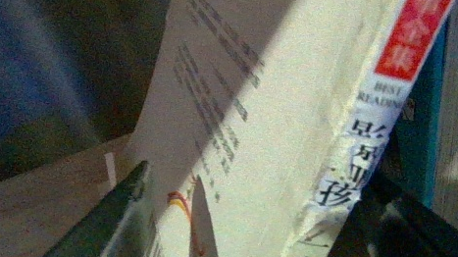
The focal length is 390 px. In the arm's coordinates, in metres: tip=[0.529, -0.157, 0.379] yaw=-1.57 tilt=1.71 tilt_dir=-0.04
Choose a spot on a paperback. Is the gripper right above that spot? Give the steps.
Paperback: pixel (296, 50)
Going straight down, the gripper lands at: (251, 177)
Error right in the image ≈ 0.015 m
Error up in the image ≈ -0.003 m
Image right, in the arm's axes = (cos(yaw), sin(yaw)) = (cos(-1.57), sin(-1.57)) = (0.001, -1.000)
Image up, in the arm's axes = (-sin(yaw), cos(yaw)) = (1.000, 0.001)
Move = error right * image right + error up * image up = 0.015 * (0.001, -1.000) + (-0.003) * (1.000, 0.001) = (-0.003, -0.015) m
Target = tip + move = (0.529, -0.157) + (-0.003, -0.015) = (0.526, -0.172) m
Length of the move = sqrt((-0.003)^2 + (-0.015)^2) = 0.015 m
Lined up (within 0.02 m)? 0.015 < 0.02, so yes
